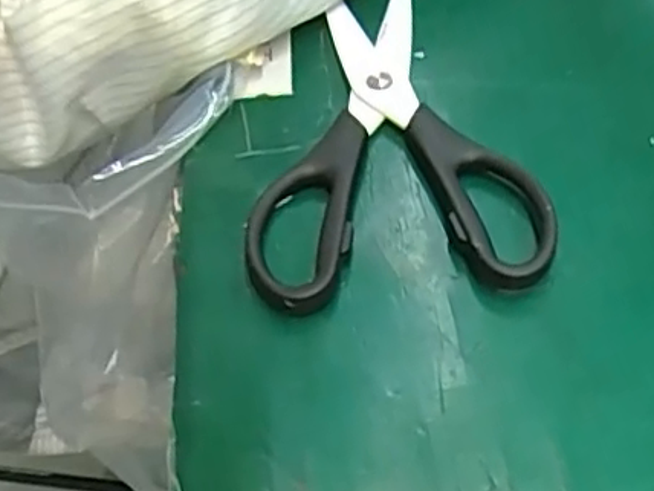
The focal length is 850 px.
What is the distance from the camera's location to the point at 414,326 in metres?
0.294

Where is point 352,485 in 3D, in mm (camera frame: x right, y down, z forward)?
(8, 73, 258)

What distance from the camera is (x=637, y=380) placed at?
27.4 centimetres

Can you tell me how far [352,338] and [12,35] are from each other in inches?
7.23

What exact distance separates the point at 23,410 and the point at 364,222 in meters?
0.456

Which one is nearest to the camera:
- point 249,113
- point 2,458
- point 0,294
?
point 249,113

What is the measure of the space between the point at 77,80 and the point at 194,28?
52 mm

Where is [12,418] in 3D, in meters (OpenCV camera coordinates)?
(-0.242, 0.135, 0.679)

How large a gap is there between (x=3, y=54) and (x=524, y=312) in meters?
0.235

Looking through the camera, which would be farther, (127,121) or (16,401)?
(16,401)

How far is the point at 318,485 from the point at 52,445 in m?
0.385

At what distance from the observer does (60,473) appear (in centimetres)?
95.3

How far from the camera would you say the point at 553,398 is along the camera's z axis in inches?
10.69

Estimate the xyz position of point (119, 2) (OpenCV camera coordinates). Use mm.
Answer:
(-81, -95, 350)

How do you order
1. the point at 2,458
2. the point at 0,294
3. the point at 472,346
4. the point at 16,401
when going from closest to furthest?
the point at 472,346 < the point at 0,294 < the point at 16,401 < the point at 2,458

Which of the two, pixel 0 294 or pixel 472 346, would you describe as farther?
pixel 0 294

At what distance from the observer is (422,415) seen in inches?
10.68

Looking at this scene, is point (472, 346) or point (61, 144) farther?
point (61, 144)

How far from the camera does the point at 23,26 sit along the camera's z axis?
0.348 m

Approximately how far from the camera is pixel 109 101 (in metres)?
0.378

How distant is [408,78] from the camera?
376mm

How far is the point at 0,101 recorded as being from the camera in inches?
14.47

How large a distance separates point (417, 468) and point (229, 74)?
18.9cm
